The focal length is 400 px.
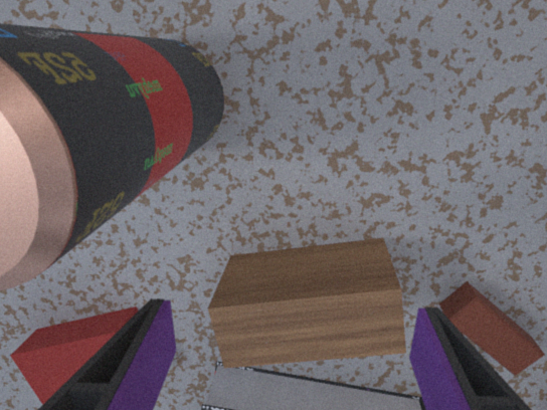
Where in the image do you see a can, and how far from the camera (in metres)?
(72, 137), 0.075 metres

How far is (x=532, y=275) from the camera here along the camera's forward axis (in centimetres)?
21.1

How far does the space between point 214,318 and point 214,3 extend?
0.466ft

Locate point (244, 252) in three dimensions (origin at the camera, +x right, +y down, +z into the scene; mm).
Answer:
(-16, 27, 224)

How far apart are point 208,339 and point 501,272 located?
6.91 inches

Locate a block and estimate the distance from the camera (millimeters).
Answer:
[309,304], 173 millimeters

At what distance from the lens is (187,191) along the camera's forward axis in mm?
215

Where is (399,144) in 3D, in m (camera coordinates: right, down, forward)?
(0.062, -0.030, 0.193)

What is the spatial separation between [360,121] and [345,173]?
2.7cm

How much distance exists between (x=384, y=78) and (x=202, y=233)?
0.12m

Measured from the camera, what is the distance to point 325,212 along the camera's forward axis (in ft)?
0.69

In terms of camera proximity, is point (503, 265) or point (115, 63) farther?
point (503, 265)

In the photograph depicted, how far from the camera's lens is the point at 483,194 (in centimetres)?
19.8

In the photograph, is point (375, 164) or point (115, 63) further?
point (375, 164)

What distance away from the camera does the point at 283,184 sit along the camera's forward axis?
20.7 centimetres

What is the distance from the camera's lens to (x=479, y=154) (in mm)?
191

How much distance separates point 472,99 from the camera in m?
0.18

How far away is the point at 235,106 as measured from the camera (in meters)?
0.20
